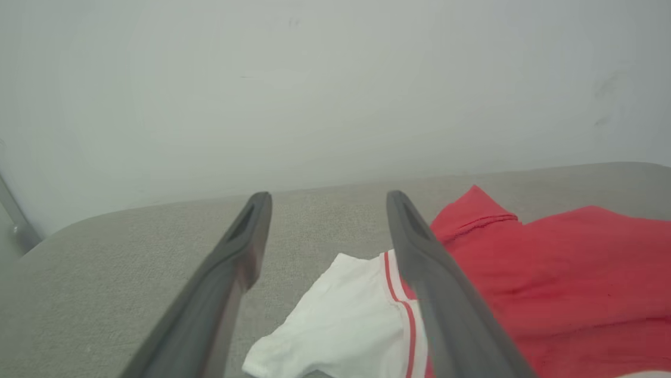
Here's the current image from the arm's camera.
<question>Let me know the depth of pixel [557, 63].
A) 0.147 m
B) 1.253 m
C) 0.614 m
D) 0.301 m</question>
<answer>C) 0.614 m</answer>
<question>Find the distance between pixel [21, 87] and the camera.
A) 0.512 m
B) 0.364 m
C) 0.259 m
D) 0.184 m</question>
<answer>A) 0.512 m</answer>
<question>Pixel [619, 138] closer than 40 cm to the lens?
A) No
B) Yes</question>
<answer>A) No</answer>
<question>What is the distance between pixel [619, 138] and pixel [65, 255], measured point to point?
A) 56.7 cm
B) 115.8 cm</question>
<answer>B) 115.8 cm</answer>
